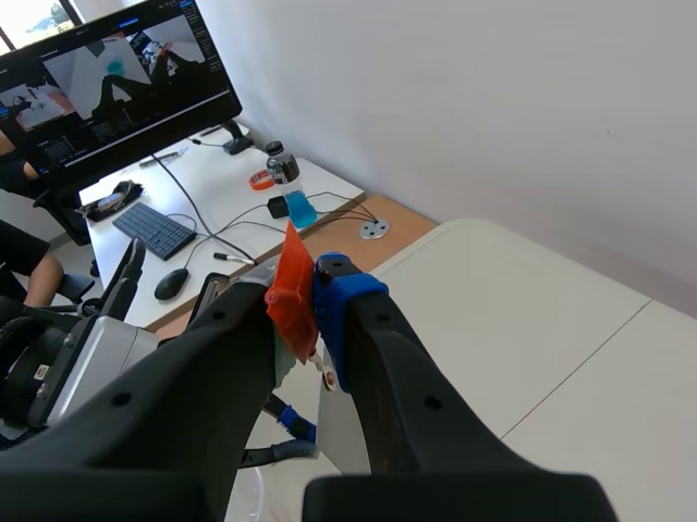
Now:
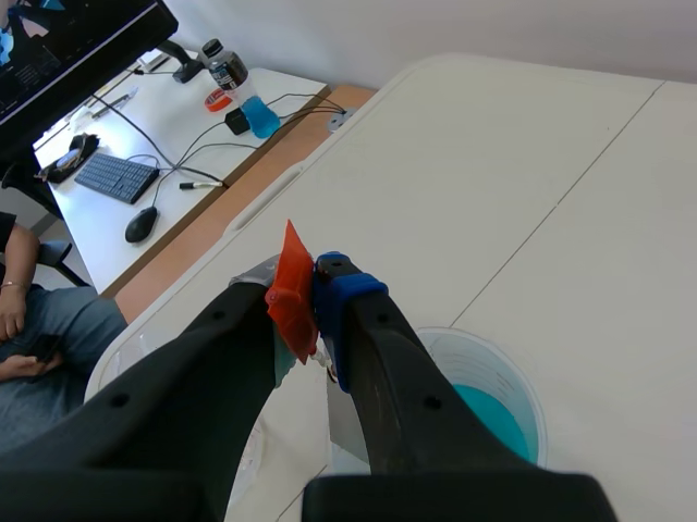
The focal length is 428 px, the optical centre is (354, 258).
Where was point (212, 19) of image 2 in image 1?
[272, 109]
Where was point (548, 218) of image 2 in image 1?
[549, 395]
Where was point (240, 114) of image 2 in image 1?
[282, 202]
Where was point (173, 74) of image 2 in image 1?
[224, 146]
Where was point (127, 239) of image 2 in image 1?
[156, 296]
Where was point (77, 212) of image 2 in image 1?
[110, 255]
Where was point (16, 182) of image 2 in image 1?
[48, 204]
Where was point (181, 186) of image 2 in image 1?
[215, 255]
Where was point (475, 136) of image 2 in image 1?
[497, 303]
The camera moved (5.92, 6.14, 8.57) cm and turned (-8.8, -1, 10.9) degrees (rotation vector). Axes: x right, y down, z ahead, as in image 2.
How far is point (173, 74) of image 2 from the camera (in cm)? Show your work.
Match in image 1: (224, 146)
Lens distortion: small
With the camera's turn undone = (224, 146) rotated by (8.8, 1, -10.9) degrees = (200, 101)
Shift in x = 200 - 173 = 27 px
Pixels from centre = 200 - 354 = -154 px
Depth = (focal length · move right - pixels from centre · move ahead) / shift = (428 · 5.92 - (-154) · 8.57) / 27 = (2533.76 - (-1319.78)) / 27 = 3853.54 / 27 = 142.7 cm
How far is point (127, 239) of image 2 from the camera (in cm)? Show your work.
Match in image 1: (156, 296)
Lens distortion: small
With the camera's turn undone = (156, 296) rotated by (8.8, 1, -10.9) degrees = (171, 266)
Shift in x = 171 - 127 = 44 px
Pixels from centre = 171 - 354 = -183 px
Depth = (focal length · move right - pixels from centre · move ahead) / shift = (428 · 5.92 - (-183) · 8.57) / 44 = (2533.76 - (-1568.31)) / 44 = 4102.07 / 44 = 93.2 cm
